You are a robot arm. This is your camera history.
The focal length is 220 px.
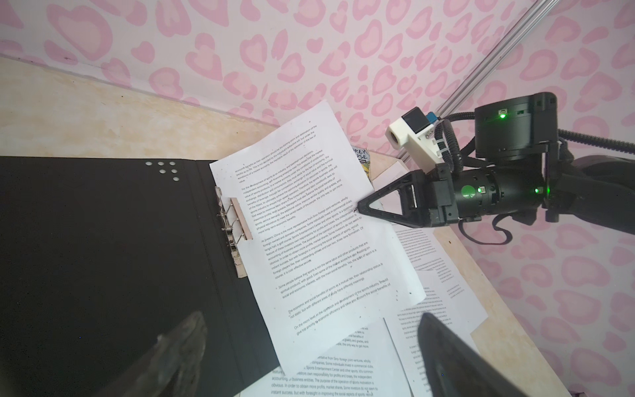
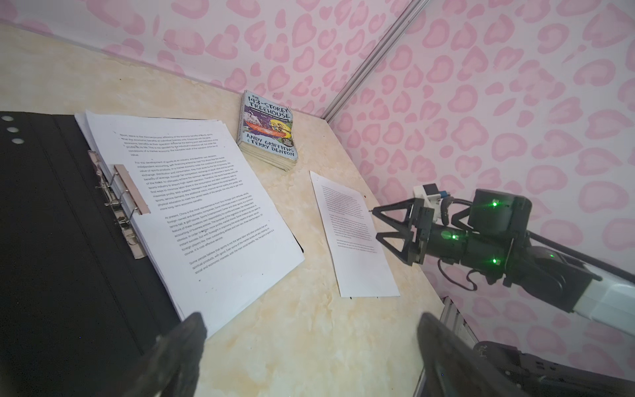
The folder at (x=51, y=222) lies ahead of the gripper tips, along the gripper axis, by 12.5 centimetres.
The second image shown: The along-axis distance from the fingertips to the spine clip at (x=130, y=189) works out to 17.6 centimetres.
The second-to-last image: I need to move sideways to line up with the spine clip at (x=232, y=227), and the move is 10.6 centimetres left.
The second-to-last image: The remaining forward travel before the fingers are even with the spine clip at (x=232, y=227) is 20.7 centimetres.
